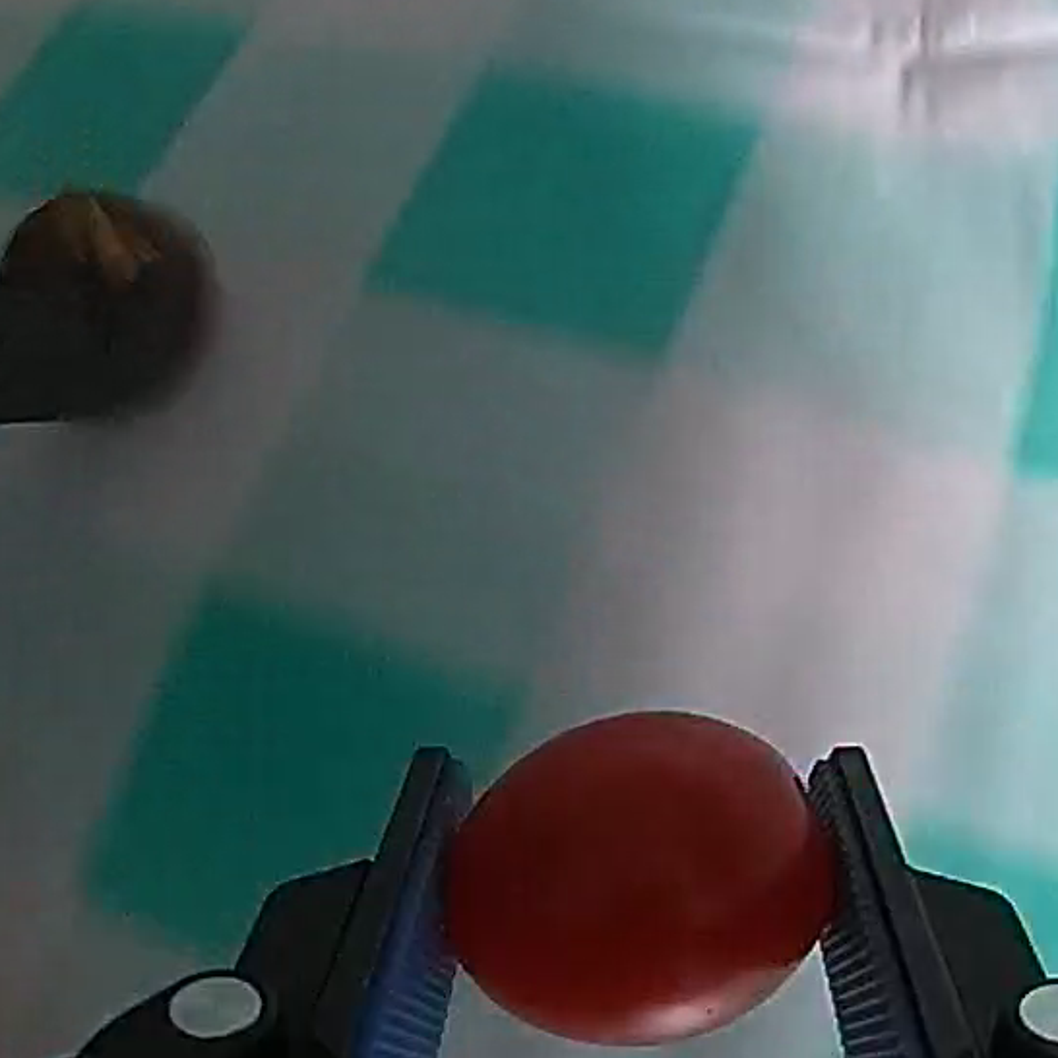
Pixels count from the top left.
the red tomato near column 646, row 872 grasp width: 1.3 in.
